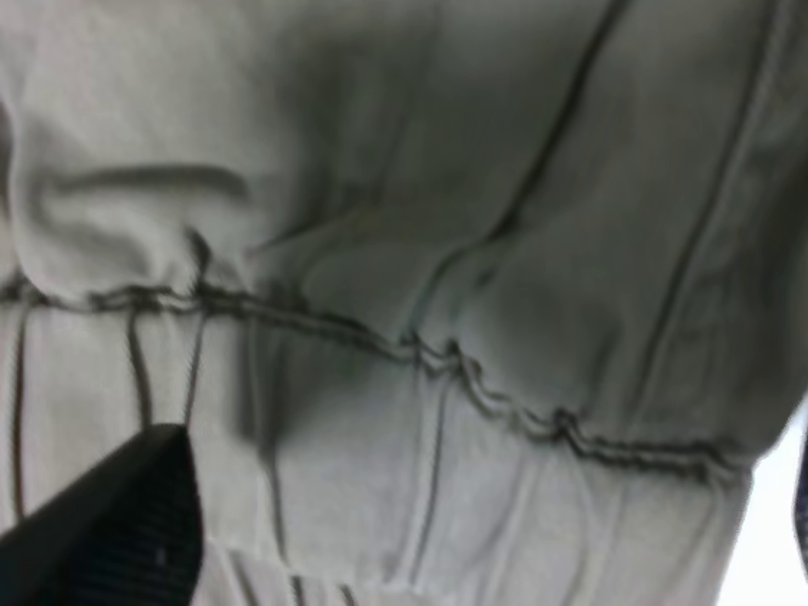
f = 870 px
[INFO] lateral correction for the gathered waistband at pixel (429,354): left by 0.009m
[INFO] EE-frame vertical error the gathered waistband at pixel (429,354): up by 0.017m
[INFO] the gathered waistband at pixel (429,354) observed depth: 0.122m
